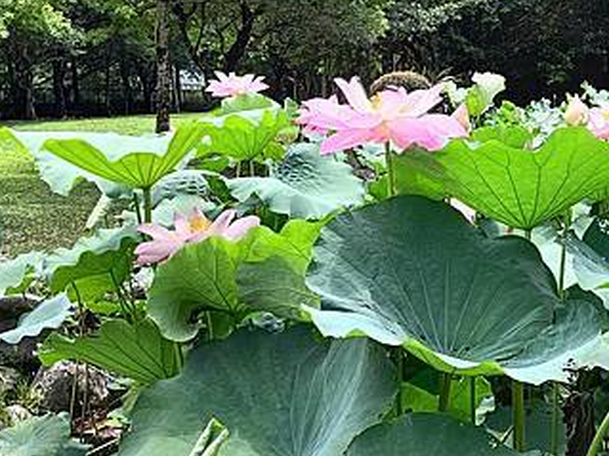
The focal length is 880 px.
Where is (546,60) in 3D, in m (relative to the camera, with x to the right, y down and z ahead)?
(5.24, -3.64, 18.46)

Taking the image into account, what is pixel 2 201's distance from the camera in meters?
7.14

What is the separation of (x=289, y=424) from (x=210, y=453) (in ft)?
0.60

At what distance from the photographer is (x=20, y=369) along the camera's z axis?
3.07 meters

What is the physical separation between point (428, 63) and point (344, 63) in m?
2.05

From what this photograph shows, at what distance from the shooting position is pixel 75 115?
82.2 ft

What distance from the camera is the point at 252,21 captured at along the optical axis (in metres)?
12.4

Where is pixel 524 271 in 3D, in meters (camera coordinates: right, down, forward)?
(0.15, 0.03, 0.58)

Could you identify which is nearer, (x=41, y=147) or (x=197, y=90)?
(x=41, y=147)

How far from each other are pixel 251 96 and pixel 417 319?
0.80m

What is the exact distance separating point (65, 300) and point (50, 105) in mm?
25921

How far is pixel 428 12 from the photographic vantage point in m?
16.2

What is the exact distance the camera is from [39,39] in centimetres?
2124

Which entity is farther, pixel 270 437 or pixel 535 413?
pixel 535 413

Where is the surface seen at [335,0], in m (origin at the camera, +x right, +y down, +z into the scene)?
(0.39, -2.87, 11.02)

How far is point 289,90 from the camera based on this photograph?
20.9 meters

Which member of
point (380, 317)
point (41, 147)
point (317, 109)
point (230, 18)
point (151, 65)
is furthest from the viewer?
point (151, 65)

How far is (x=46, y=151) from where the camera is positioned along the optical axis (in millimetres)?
817

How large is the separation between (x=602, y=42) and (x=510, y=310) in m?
18.5

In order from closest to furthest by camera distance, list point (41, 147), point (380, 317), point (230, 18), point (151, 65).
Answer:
point (380, 317)
point (41, 147)
point (230, 18)
point (151, 65)

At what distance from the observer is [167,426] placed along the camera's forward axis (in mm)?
607

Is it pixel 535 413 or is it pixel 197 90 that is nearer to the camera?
pixel 535 413

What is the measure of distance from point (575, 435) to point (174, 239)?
0.42 metres
